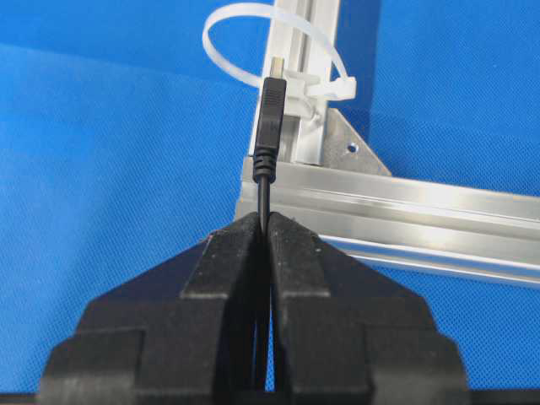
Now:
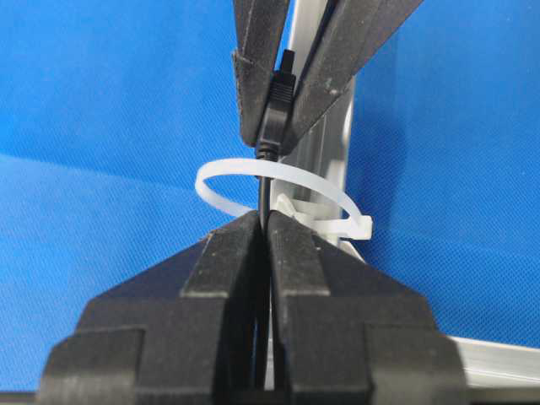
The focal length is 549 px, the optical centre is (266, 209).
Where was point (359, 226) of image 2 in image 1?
[345, 84]
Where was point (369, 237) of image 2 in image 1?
[353, 95]
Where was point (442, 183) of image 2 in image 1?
[421, 73]
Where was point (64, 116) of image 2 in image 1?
[81, 17]
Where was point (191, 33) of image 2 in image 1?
out of view
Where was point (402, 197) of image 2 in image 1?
[385, 84]
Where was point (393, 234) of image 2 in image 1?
[377, 115]
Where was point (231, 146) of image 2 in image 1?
[232, 42]
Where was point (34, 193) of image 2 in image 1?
[55, 81]
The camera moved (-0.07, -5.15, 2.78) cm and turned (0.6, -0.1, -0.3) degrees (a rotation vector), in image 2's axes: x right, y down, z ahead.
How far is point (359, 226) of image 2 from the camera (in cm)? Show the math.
In image 1: (345, 84)
Lens distortion: small
Without the rotation = (345, 84) rotated by (-0.6, 0.1, 0.3) degrees = (346, 90)
Shift in y = 90 − 226 = -136 px
Pixels from centre = 90 − 209 = -119 px
Depth = (focal length × move down − pixels from centre × move ahead) ÷ shift = (549 × (-5.15) − (-119) × 2.78) ÷ (-136) = (-2827.35 − (-330.82)) ÷ (-136) = -2496.53 ÷ (-136) = 18.4 cm
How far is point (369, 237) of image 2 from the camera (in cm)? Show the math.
In image 1: (353, 95)
Lens distortion: small
Without the rotation = (353, 95) rotated by (-0.6, 0.1, 0.3) degrees = (354, 101)
Shift in y = 101 − 237 = -136 px
Pixels from centre = 101 − 209 = -108 px
Depth = (focal length × move down − pixels from centre × move ahead) ÷ shift = (549 × (-5.15) − (-108) × 2.78) ÷ (-136) = (-2827.35 − (-300.24)) ÷ (-136) = -2527.11 ÷ (-136) = 18.6 cm
